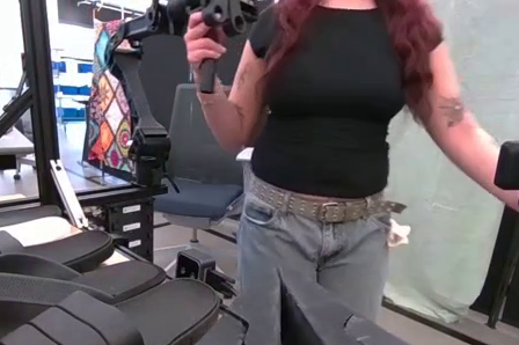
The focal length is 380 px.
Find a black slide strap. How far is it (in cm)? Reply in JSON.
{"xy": [82, 329], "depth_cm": 27.3}
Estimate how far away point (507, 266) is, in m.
1.877
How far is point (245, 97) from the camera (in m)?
0.723
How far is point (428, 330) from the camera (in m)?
1.888
